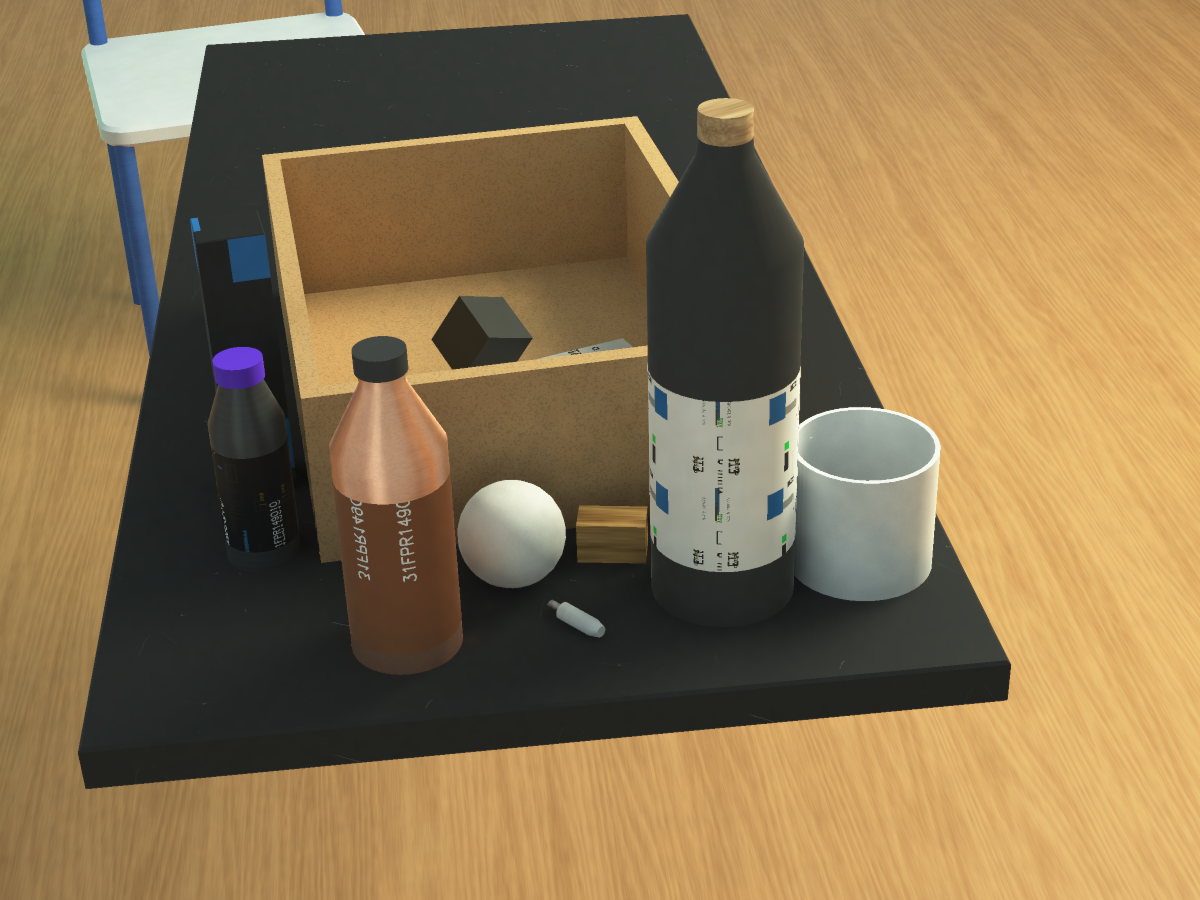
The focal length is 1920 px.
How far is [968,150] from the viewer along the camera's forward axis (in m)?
3.770

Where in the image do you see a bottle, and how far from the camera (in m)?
[252, 465], 1.173 m

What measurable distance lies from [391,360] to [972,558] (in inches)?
65.02

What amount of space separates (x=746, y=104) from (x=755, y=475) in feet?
0.694

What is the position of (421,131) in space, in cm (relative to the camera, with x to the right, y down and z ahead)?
(-17.3, -30.8, 185.4)

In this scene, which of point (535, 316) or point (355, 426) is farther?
point (535, 316)

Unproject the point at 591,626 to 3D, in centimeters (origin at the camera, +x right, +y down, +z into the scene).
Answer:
(-0.5, 10.5, 113.8)

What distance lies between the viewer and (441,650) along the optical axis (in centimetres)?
112.0

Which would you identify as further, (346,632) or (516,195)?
(516,195)

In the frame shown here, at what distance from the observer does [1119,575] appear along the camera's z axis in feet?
8.247

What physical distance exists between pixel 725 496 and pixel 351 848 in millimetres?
1140

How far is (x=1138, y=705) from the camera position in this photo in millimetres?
2283

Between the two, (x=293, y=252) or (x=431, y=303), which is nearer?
(x=293, y=252)

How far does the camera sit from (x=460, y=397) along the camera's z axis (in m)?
1.180

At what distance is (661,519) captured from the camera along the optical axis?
3.723 ft

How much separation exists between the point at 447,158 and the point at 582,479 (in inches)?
15.52

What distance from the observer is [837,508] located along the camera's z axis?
1.139 meters

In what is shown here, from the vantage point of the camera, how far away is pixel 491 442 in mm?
1201
